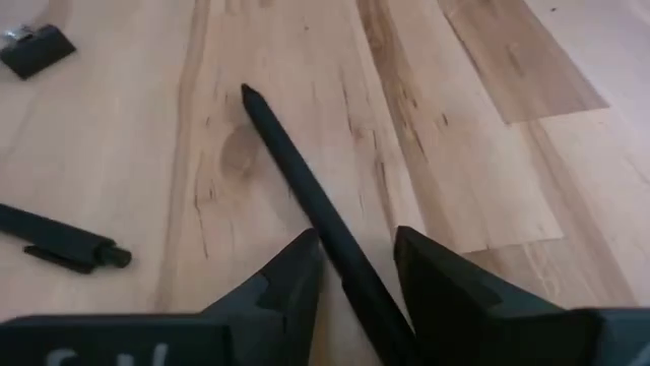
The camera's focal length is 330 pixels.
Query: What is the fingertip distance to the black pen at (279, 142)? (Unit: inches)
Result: 2.0
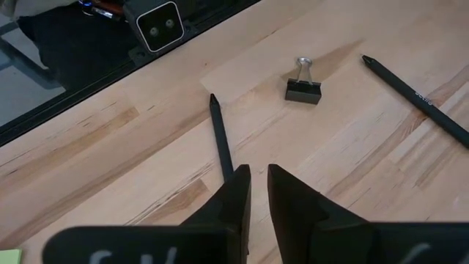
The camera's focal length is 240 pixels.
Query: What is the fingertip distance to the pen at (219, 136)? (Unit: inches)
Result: 4.4
